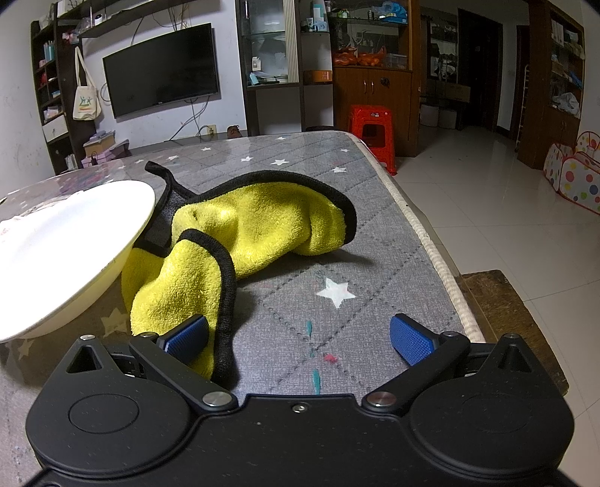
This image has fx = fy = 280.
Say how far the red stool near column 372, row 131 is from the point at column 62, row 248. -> approx 2035mm
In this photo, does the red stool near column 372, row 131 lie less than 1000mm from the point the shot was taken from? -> no
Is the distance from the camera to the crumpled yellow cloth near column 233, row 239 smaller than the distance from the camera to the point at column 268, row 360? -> no
